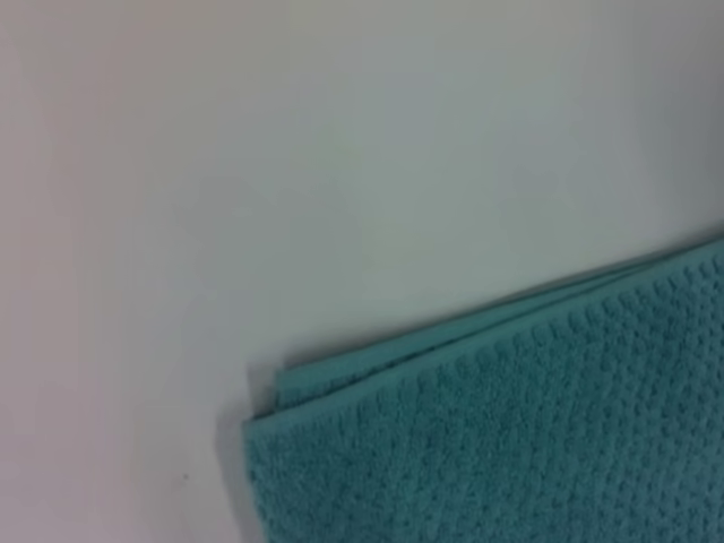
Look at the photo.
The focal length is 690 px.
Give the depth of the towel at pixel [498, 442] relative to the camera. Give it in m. I'd say 0.232 m.
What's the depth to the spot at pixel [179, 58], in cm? Maybe 21.8 cm.
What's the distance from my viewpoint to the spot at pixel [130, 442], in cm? Around 21.3 cm.
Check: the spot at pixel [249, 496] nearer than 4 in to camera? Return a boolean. false
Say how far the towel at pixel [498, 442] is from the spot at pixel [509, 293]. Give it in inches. 2.0 in
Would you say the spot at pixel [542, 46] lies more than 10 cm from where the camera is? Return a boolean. true
